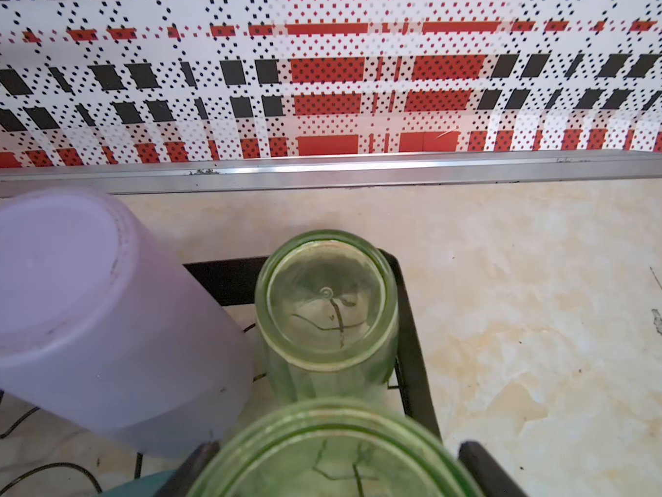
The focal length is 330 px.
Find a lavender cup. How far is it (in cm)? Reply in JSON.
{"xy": [67, 309], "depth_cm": 9.4}
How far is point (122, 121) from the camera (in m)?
0.33
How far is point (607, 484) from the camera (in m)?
0.21
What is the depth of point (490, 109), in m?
0.36
